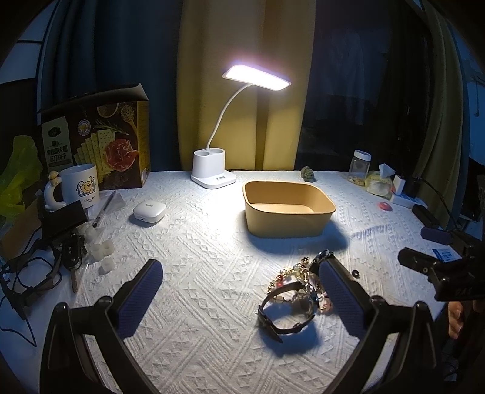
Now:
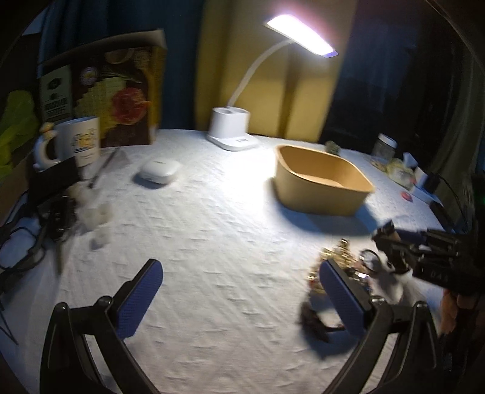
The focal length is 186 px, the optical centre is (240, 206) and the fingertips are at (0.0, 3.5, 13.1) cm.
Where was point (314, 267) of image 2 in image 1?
[272, 282]
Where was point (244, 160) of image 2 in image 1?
[222, 196]
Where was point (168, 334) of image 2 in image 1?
[155, 333]
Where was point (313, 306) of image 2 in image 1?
[267, 313]
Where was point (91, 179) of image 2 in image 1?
[94, 219]
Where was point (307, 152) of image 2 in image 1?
[273, 184]
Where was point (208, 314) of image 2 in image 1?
[185, 318]
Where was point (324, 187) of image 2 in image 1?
[283, 215]
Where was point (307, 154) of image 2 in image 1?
[273, 186]
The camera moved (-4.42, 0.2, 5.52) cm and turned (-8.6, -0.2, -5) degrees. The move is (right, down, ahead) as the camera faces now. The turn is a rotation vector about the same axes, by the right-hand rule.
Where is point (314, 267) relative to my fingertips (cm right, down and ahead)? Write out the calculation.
Match in image 1: (272, 282)
Lens distortion: too large to triangulate
Estimated depth ≈ 18.8 cm
Right of the camera ≈ 8.2 cm
Down from the camera ≈ 6.7 cm
Offset = (right, down, depth) - fingertips = (8.2, 6.7, 18.8) - (0.0, 3.5, 13.1) = (8.2, 3.2, 5.7) cm
Would the fingertips close on that exact spot? no
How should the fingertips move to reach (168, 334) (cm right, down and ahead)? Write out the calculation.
Match in image 1: (155, 333)
Lens distortion: too large to triangulate
Estimated depth ≈ 11.4 cm
Right of the camera ≈ -5.6 cm
Down from the camera ≈ 10.1 cm
Offset = (right, down, depth) - fingertips = (-5.6, 10.1, 11.4) - (0.0, 3.5, 13.1) = (-5.6, 6.6, -1.7) cm
Would the fingertips close on that exact spot? no
